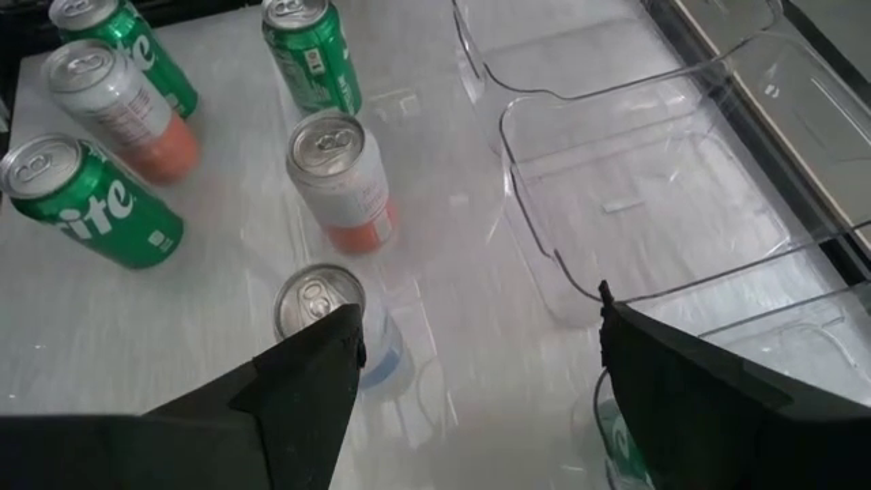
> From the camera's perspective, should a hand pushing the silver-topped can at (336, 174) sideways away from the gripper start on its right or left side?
Right
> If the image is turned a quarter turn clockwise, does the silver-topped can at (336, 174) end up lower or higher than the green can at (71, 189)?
Lower
